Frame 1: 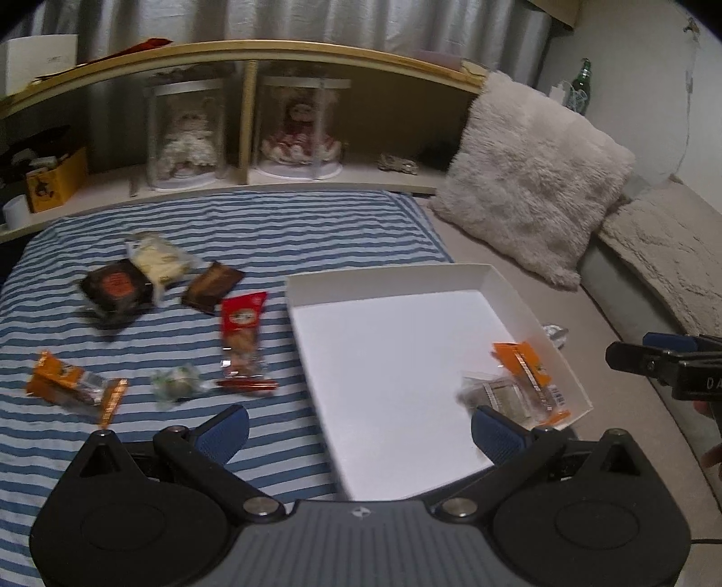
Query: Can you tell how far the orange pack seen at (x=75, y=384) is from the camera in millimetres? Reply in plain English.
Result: The depth of the orange pack seen at (x=75, y=384) is 243mm.
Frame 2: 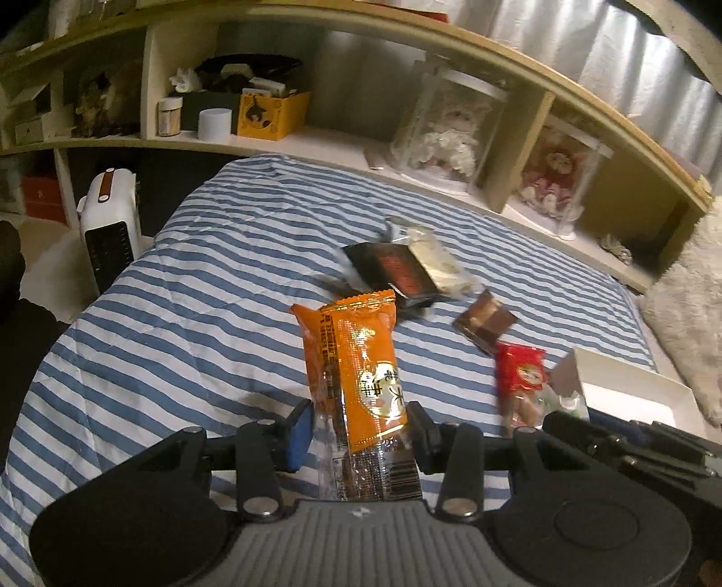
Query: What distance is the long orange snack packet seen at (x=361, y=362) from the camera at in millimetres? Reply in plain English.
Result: Looking through the camera, the long orange snack packet seen at (x=361, y=362) is about 143mm away.
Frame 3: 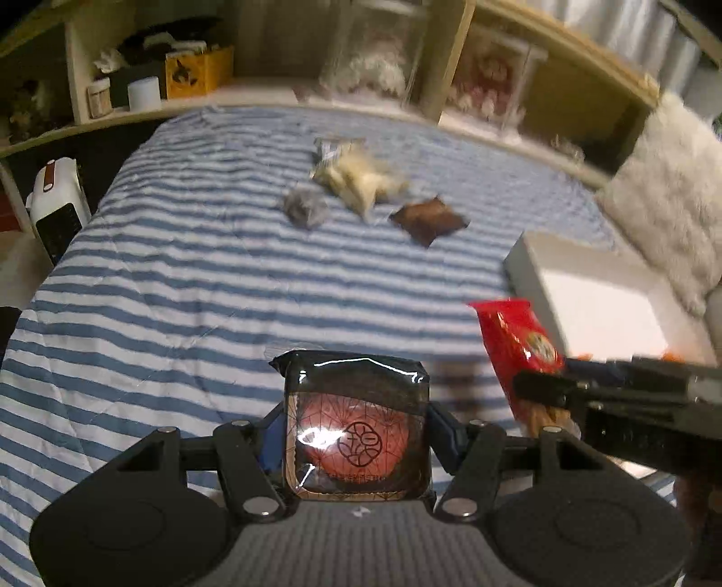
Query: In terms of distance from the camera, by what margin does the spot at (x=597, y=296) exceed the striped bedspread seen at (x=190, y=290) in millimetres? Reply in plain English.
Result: Along the optical axis, the spot at (x=597, y=296) lies beyond the striped bedspread seen at (x=190, y=290) by 126mm.
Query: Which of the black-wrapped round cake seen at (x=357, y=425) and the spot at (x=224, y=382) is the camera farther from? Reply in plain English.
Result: As for the black-wrapped round cake seen at (x=357, y=425) and the spot at (x=224, y=382), the farther away is the spot at (x=224, y=382).
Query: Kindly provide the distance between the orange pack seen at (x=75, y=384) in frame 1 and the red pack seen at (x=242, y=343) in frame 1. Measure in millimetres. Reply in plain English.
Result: The vector from the orange pack seen at (x=75, y=384) in frame 1 to the red pack seen at (x=242, y=343) in frame 1 has a length of 191mm.
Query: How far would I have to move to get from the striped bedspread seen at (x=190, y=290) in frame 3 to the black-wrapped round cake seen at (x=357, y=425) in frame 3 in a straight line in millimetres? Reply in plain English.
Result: Taking depth into account, the striped bedspread seen at (x=190, y=290) in frame 3 and the black-wrapped round cake seen at (x=357, y=425) in frame 3 are 189mm apart.
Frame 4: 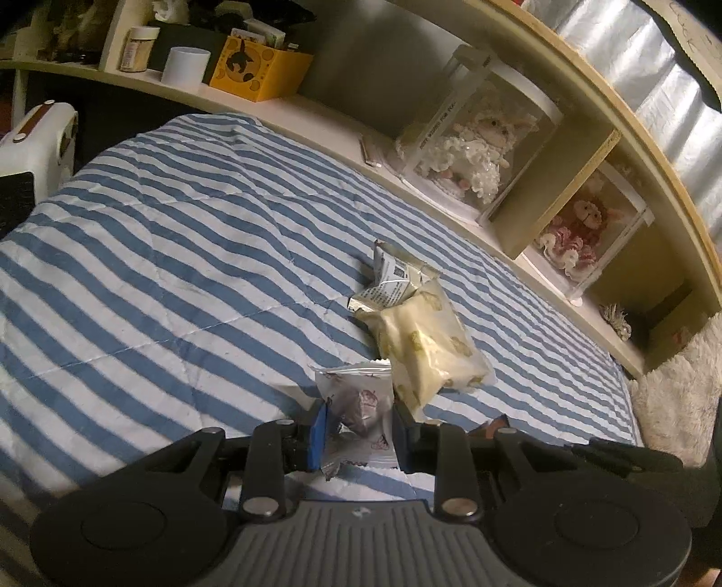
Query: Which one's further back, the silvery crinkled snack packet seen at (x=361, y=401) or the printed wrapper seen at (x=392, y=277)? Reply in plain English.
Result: Ranking the silvery crinkled snack packet seen at (x=361, y=401) and the printed wrapper seen at (x=392, y=277) by depth, the farther comes out as the printed wrapper.
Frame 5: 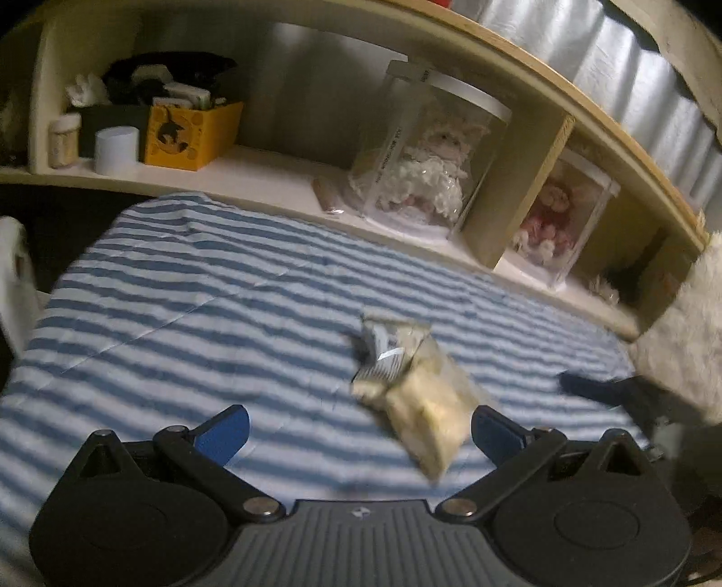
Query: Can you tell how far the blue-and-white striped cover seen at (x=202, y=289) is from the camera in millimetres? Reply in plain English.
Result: The photo places the blue-and-white striped cover seen at (x=202, y=289) at a depth of 243mm.
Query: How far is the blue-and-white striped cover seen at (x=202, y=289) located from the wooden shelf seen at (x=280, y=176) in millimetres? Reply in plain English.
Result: The Euclidean distance from the blue-and-white striped cover seen at (x=202, y=289) to the wooden shelf seen at (x=280, y=176) measures 279mm.
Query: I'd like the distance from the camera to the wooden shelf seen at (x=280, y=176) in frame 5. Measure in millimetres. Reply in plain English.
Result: Seen from the camera, the wooden shelf seen at (x=280, y=176) in frame 5 lies at a depth of 446mm.
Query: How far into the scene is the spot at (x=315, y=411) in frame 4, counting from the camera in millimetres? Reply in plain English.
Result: The spot at (x=315, y=411) in frame 4 has a depth from the camera of 130mm.
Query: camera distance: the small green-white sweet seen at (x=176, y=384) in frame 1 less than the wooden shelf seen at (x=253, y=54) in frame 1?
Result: Yes.
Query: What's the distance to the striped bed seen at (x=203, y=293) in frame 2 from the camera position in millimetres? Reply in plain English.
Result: The distance from the camera to the striped bed seen at (x=203, y=293) in frame 2 is 277mm.
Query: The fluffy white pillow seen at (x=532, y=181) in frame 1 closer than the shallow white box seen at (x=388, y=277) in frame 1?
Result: No.
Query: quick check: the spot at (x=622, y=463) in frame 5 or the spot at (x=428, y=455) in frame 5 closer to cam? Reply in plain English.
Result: The nearer to the camera, of the spot at (x=622, y=463) in frame 5 and the spot at (x=428, y=455) in frame 5, is the spot at (x=622, y=463) in frame 5.
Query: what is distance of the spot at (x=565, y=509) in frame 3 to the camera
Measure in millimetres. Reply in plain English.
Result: The spot at (x=565, y=509) in frame 3 lies at roughly 52mm from the camera.
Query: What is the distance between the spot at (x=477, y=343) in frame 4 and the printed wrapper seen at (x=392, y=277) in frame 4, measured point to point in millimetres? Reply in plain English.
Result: In the real scene, the spot at (x=477, y=343) in frame 4 and the printed wrapper seen at (x=392, y=277) in frame 4 are separated by 110mm, point to point.
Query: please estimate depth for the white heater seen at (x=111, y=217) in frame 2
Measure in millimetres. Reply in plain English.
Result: The distance from the camera to the white heater seen at (x=111, y=217) in frame 2 is 382mm.
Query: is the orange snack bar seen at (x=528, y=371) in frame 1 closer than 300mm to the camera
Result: No.
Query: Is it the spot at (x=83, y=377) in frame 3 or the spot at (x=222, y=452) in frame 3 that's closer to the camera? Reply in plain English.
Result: From the camera's viewpoint, the closer of the spot at (x=83, y=377) in frame 3 and the spot at (x=222, y=452) in frame 3 is the spot at (x=222, y=452) in frame 3.
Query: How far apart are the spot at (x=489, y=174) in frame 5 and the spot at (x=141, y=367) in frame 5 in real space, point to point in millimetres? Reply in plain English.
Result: The distance separating the spot at (x=489, y=174) in frame 5 and the spot at (x=141, y=367) in frame 5 is roughly 476mm.
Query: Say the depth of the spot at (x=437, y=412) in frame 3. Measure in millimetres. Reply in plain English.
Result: The spot at (x=437, y=412) in frame 3 has a depth from the camera of 131mm.
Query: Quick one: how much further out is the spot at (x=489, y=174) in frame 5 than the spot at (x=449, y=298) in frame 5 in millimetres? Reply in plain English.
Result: Depth-wise, the spot at (x=489, y=174) in frame 5 exceeds the spot at (x=449, y=298) in frame 5 by 61mm.
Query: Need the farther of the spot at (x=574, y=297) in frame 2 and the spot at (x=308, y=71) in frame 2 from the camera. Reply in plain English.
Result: Between the spot at (x=574, y=297) in frame 2 and the spot at (x=308, y=71) in frame 2, the more distant from the lens is the spot at (x=308, y=71) in frame 2.
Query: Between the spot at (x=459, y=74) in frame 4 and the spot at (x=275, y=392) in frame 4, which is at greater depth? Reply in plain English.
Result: Of the spot at (x=459, y=74) in frame 4 and the spot at (x=275, y=392) in frame 4, the more remote from the camera is the spot at (x=459, y=74) in frame 4.
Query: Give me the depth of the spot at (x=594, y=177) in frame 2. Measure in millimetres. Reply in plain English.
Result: By my estimate, the spot at (x=594, y=177) in frame 2 is 471mm from the camera.
